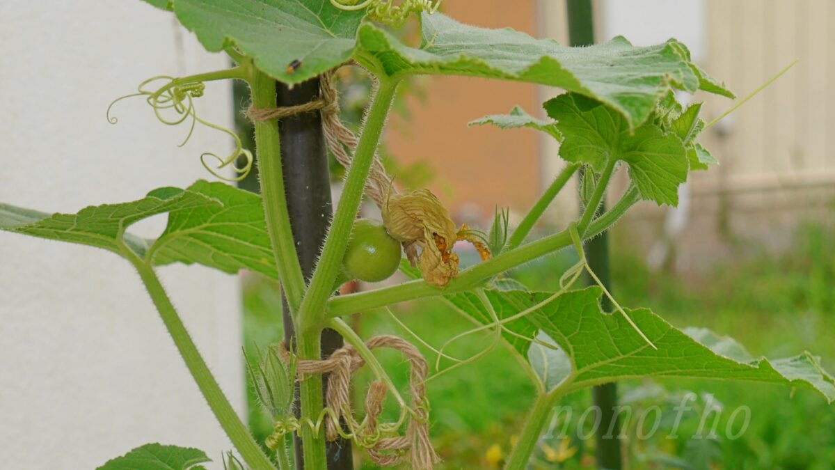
Which of the two, the thick green stem near (473,271) or the large pumpkin leaf near (544,63), is further from the camera?
thick green stem

Before the grasp: does the rope tied around stake near (375,403) fit within a 0.11 metres grip aperture? (Y/N)
Y

Give your best guess for how wide the withered yellow flower near (427,234) is. Report lengths in meters. Roughly is fine. Number only.
0.02

Is the young fruit near (371,253) small enough across to fit a 0.04 metres opening? (Y/N)
Y

Give the 3D distance separating the young fruit near (371,253) and the withered yellow flower near (427,234). Report lengths in meters. Roughly is fine. Number only.
0.02

